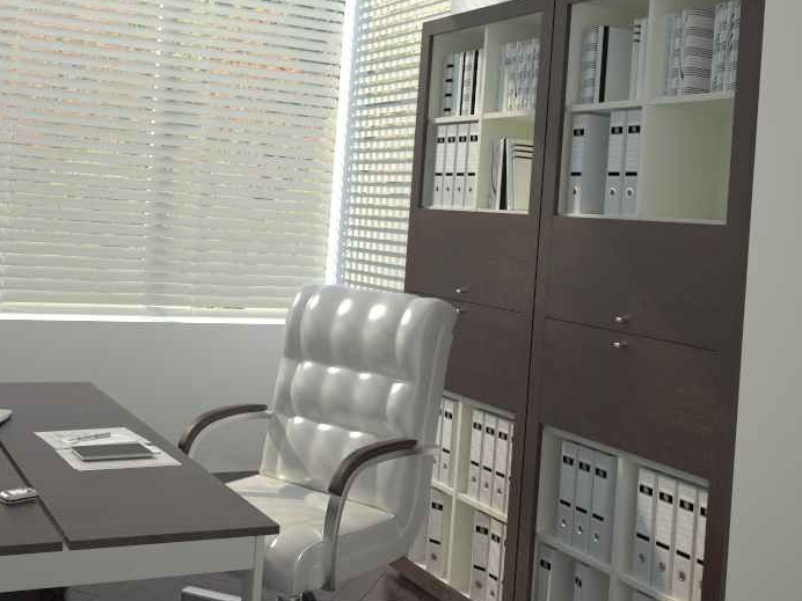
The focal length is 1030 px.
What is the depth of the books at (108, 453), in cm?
287.9
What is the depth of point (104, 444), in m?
2.960
